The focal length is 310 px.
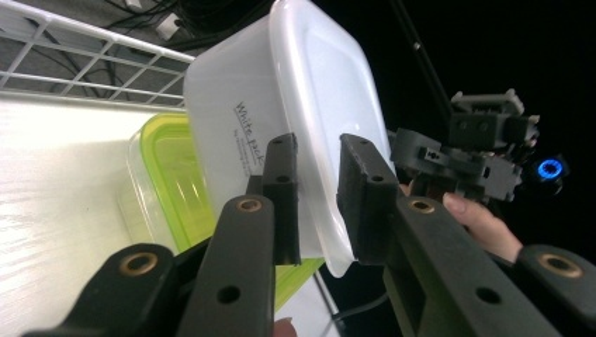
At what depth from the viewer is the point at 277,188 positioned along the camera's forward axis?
3.20 inches

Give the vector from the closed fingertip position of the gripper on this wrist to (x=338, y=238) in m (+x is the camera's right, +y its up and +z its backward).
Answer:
(0.010, -0.029, -0.002)

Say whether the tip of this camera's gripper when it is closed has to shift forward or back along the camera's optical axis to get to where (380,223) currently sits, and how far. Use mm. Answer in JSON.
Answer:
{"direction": "back", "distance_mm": 25}

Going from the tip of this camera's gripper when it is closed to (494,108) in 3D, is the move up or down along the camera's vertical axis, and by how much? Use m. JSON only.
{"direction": "up", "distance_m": 0.047}

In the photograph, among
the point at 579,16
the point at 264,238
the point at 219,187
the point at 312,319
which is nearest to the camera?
the point at 264,238

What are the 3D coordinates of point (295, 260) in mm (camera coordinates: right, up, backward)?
(-1, -26, -87)

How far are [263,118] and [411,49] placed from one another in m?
0.988

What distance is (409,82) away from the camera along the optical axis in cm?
99.6

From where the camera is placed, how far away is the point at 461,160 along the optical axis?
213 mm

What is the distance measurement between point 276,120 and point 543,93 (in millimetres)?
1061

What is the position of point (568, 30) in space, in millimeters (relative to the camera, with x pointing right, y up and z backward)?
(729, 374, -818)

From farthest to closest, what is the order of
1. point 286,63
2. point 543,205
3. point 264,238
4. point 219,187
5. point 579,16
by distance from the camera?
point 543,205, point 579,16, point 219,187, point 286,63, point 264,238

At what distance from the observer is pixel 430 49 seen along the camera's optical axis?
0.969 meters

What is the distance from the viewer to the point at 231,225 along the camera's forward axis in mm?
68

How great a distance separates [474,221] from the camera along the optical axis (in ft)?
0.749

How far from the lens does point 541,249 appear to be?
0.062m

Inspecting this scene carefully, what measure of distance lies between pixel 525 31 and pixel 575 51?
13.3cm

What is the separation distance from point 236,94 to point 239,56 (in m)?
0.016

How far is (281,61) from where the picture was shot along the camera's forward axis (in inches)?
4.42

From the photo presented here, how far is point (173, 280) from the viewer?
58 millimetres

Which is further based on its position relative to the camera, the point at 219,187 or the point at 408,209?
the point at 219,187

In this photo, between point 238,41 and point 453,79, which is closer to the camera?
point 238,41

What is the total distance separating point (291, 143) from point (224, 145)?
5.3 cm

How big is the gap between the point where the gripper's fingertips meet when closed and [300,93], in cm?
2.3

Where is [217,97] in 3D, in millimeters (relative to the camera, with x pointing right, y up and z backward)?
(-37, 33, -141)

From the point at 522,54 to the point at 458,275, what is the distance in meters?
1.093

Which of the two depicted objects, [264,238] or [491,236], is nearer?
[264,238]
